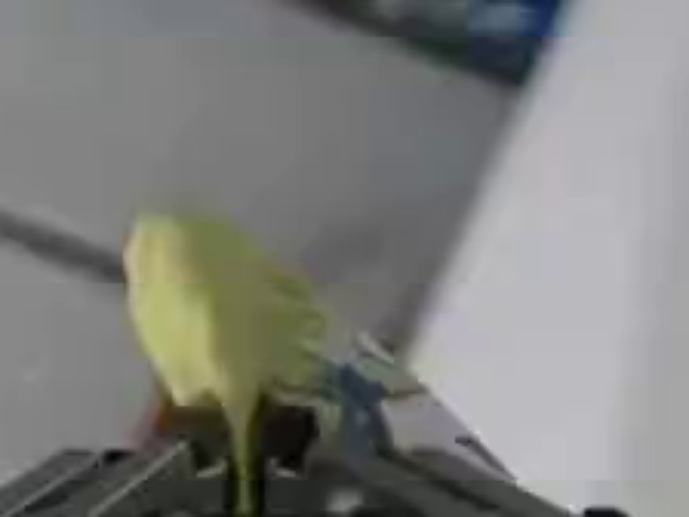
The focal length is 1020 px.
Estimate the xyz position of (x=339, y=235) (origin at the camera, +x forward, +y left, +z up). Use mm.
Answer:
(2039, 16, 48)

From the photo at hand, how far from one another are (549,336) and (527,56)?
0.955 meters

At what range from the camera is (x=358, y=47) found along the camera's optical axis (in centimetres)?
189.4

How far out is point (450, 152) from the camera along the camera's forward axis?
2012 mm

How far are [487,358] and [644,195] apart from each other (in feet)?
0.459

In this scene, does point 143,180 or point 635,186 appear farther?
point 143,180

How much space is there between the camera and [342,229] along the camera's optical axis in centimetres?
203.5

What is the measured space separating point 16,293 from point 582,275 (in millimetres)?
1644

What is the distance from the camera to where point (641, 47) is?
0.538m

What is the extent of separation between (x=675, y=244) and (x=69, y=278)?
166.4cm

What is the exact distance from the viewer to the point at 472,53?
1259 millimetres

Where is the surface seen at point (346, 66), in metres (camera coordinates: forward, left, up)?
(1.907, 0.001, 0.361)

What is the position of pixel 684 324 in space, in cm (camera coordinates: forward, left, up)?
(43.9, -13.4, -2.5)

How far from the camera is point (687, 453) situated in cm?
41.3

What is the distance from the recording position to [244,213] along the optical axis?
198.9 cm

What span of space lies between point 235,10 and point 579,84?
1336 mm

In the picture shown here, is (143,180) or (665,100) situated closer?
(665,100)

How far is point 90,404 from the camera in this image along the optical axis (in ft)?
6.842

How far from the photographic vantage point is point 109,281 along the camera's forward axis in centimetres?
199.0

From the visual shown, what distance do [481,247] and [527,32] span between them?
0.796m
